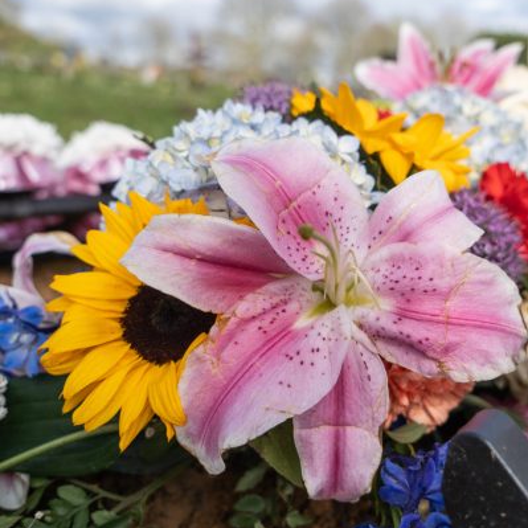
What would the sunflower near (121, 331) measure tip to tip?
Measured end to end, the sunflower near (121, 331) is approximately 0.123m.
Check whether the lily petal near (260, 369) measures more than 0.029m from side to side. (yes/no)
Yes
Planning a pinch grasp: is the pink lily near (322, 306) narrower than the 0.08m finger gap? (yes/no)
No
Is the dark sunflower center small enough across to fit a 0.025m opening? (yes/no)
No
